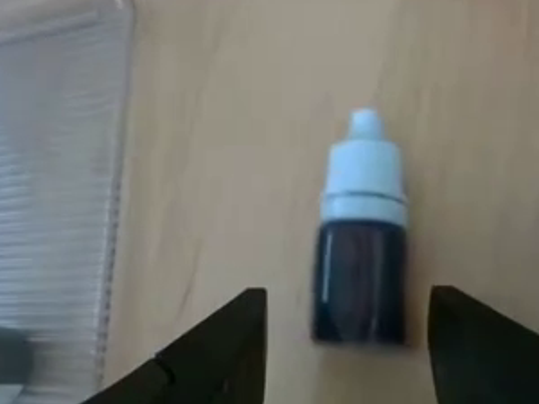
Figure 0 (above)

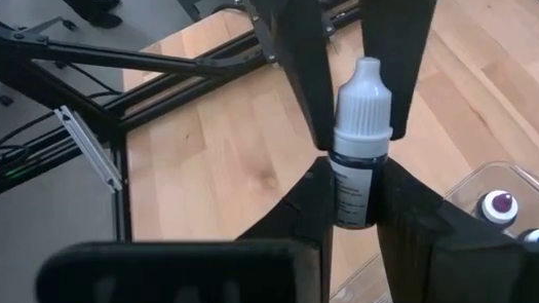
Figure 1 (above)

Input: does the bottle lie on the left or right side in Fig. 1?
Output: right
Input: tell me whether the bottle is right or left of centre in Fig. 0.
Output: right
